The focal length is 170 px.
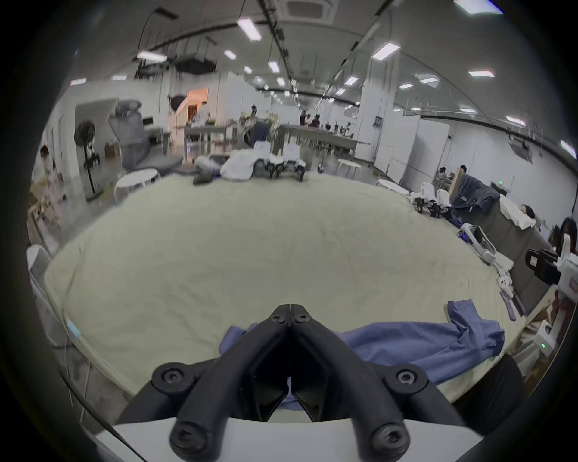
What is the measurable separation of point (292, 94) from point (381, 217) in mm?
7560

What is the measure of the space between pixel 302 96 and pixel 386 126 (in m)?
3.745

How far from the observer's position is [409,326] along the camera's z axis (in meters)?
0.221

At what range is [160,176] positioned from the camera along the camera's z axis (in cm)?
94.7

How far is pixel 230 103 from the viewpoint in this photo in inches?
202.57

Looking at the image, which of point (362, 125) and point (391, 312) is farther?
point (362, 125)

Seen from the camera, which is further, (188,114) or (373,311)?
(188,114)

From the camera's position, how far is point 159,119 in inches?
171.69

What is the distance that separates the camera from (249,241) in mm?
396

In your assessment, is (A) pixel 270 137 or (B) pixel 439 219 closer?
(B) pixel 439 219

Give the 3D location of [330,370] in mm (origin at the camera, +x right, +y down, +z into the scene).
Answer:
(17, 56, 53)

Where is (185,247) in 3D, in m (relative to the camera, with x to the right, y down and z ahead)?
(-0.233, 0.038, 0.339)

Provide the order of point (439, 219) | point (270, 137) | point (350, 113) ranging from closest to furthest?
point (439, 219) → point (270, 137) → point (350, 113)

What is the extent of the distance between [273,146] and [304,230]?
2.296 m

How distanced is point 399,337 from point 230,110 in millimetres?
7488

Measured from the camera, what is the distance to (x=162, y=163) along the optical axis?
43.22 inches

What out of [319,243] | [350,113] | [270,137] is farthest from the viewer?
[350,113]

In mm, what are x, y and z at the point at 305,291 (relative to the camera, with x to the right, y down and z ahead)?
(30, 110, 299)

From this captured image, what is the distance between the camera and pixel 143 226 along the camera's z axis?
1.207 ft

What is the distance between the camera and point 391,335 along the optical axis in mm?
210

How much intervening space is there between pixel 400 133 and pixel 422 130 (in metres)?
0.767

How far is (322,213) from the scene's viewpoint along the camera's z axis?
0.573 metres

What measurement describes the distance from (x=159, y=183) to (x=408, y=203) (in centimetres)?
138.7
